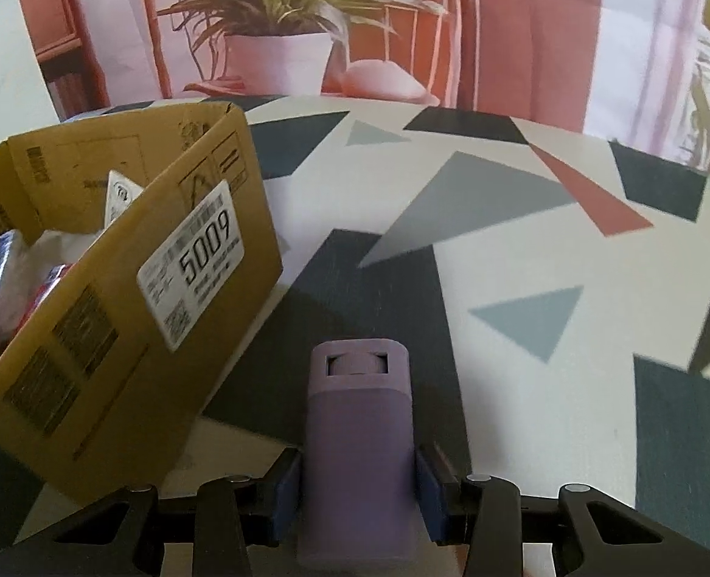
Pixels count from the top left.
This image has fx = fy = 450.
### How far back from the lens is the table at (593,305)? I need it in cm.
~22.6 cm.

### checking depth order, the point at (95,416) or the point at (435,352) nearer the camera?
The point at (95,416).

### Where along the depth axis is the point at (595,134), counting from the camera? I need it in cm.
~39.3 cm.

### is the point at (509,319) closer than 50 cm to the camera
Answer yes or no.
Yes.

